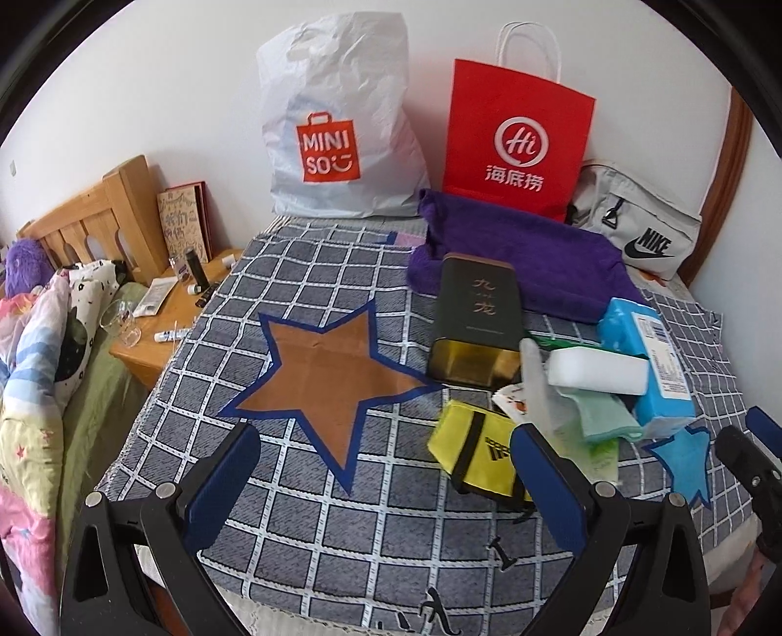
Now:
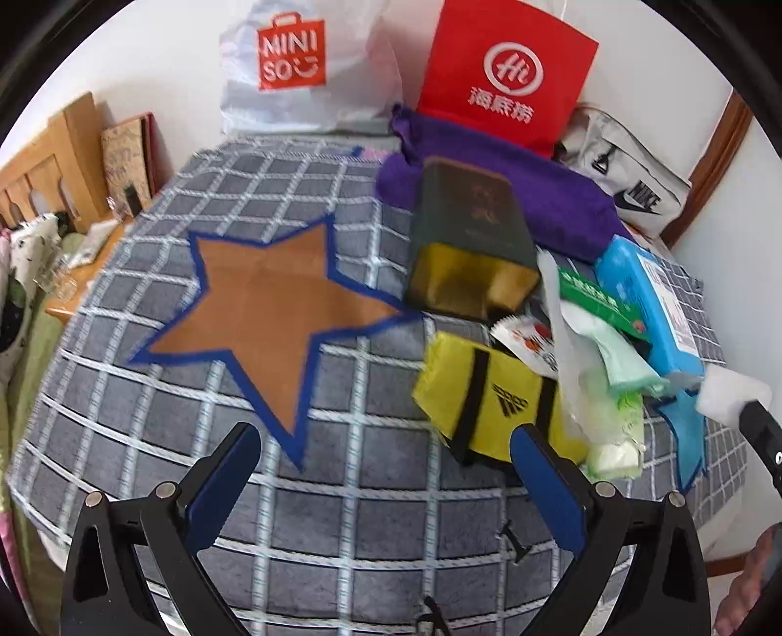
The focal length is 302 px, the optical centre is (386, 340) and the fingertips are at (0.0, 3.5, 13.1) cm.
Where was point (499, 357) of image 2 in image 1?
[493, 417]
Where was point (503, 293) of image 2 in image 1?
[503, 365]
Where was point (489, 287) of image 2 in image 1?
[494, 362]
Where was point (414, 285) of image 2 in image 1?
[433, 364]
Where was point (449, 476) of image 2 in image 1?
[452, 501]
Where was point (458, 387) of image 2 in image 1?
[459, 439]
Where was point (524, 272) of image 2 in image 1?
[514, 353]
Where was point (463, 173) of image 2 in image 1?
[472, 265]
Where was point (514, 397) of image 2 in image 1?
[502, 446]
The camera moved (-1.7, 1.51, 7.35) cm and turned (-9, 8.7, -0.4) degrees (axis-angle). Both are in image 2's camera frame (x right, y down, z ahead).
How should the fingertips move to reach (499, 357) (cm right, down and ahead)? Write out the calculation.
Same point in image 1: (493, 417)
Lens distortion: small
Corrected for the turn = (493, 417) rotated by (9, -8.7, 0.4) degrees = (441, 366)
Shift in x = 441 − 499 = -58 px
Pixels from centre = 441 − 386 = 55 px
Depth = (focal length × move right − pixels from centre × move ahead) / shift = (302 × (-1.7) − 55 × 7.35) / (-58) = (-513.4 − 404.25) / (-58) = -917.65 / (-58) = 15.8 cm
Right of the camera ≈ 6.3 cm
Down from the camera ≈ 1.0 cm
From the fingertips = (right, down, depth) − fingertips = (6.3, 1.0, 15.8) − (0.0, 3.5, 13.1) = (6.3, -2.5, 2.7) cm
Between the fingers? no
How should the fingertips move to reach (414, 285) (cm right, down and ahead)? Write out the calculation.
Same point in image 1: (433, 364)
Lens distortion: small
Corrected for the turn = (433, 364) rotated by (9, -8.7, 0.4) degrees = (387, 317)
Shift in y = 317 − 285 = 32 px
Pixels from centre = 317 − 340 = -23 px
Depth = (focal length × move down − pixels from centre × move ahead) / shift = (302 × 1.51 − (-23) × 7.35) / 32 = (456.02 − (-169.05)) / 32 = 625.07 / 32 = 19.5 cm
Right of the camera = (x − centre x) × depth / focal length = (414 − 386) × 19.5 / 302 = 1.8 cm
Down from the camera = (y − centre y) × depth / focal length = (285 − 340) × 19.5 / 302 = -3.6 cm
From the fingertips = (right, down, depth) − fingertips = (1.8, -3.6, 19.5) − (0.0, 3.5, 13.1) = (1.8, -7.1, 6.4) cm
Between the fingers? no
